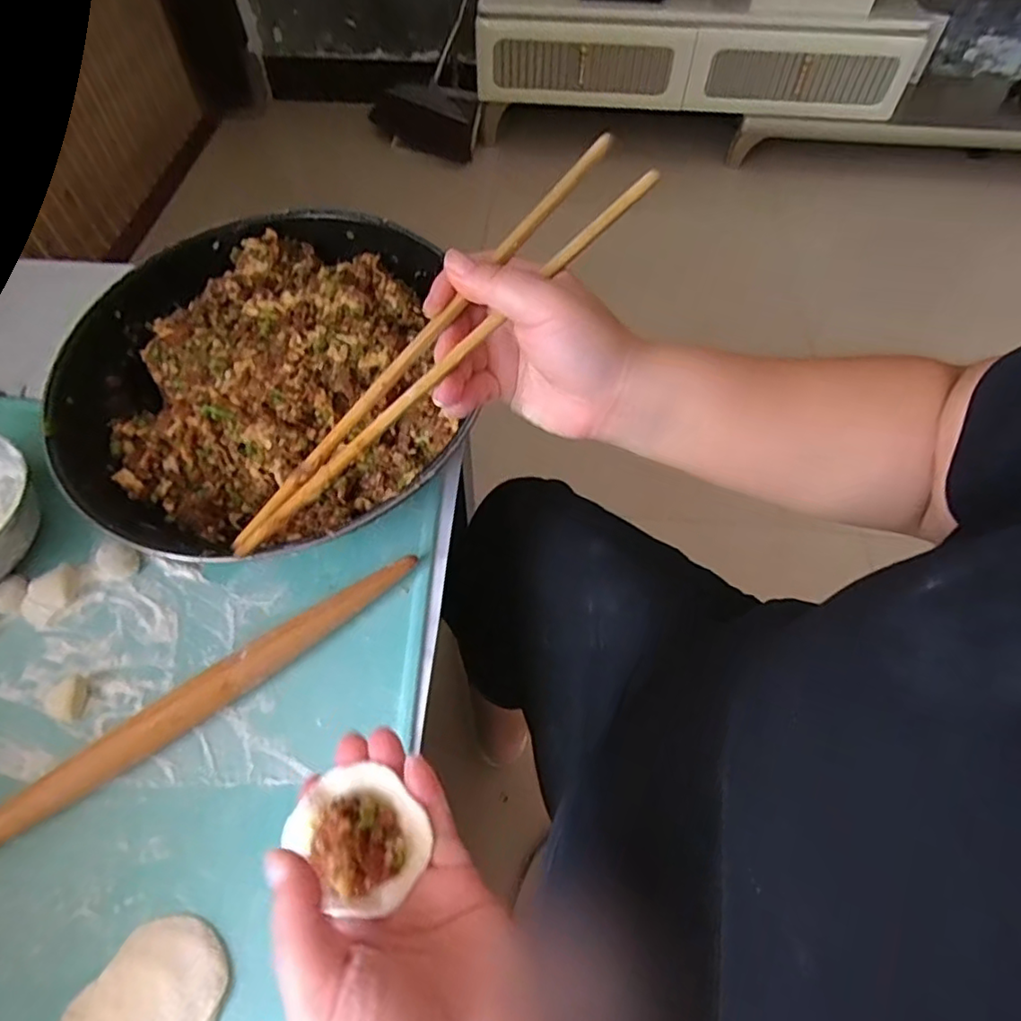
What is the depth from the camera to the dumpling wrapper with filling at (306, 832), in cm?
24.3
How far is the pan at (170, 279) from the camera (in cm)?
47.2
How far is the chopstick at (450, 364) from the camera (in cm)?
29.2
